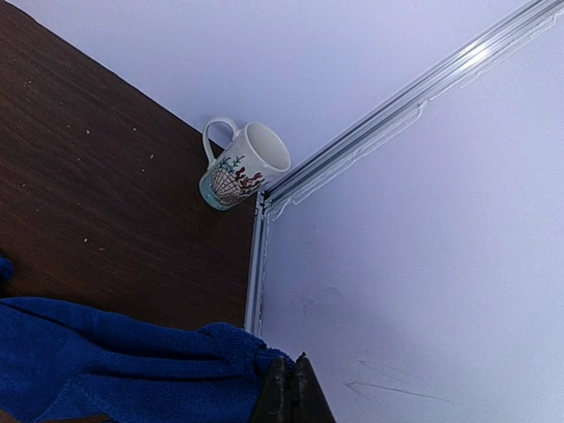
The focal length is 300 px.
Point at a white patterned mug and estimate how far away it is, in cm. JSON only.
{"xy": [239, 172], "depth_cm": 43.0}
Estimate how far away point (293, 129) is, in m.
0.557
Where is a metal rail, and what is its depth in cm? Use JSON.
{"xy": [256, 264], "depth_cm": 51.2}
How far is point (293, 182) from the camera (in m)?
0.622
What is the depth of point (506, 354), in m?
0.203
